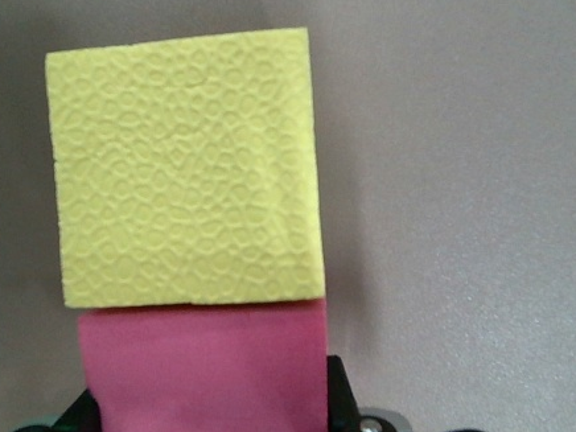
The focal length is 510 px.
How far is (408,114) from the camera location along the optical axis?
167 millimetres

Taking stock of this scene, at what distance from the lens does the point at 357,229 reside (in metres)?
0.171

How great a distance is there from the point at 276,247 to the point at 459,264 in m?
0.082

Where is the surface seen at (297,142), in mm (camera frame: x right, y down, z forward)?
(2, -16, 110)

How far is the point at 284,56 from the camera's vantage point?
0.109m

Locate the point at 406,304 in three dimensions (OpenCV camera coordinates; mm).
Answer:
(39, 29, 172)

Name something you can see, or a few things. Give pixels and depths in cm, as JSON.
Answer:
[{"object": "yellow block", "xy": [186, 184], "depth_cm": 11.3}, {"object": "red block", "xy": [204, 403], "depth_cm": 11.9}]

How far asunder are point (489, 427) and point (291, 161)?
0.121m

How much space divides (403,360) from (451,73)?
95mm

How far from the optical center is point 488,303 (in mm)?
170

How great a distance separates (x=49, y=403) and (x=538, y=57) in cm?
20.3

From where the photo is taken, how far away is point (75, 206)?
116 millimetres

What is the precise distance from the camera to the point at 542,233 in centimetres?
16.7

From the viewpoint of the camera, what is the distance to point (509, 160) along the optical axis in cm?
16.5

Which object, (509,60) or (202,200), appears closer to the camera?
(202,200)

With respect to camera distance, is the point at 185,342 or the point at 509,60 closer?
the point at 185,342

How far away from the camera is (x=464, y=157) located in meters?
0.167
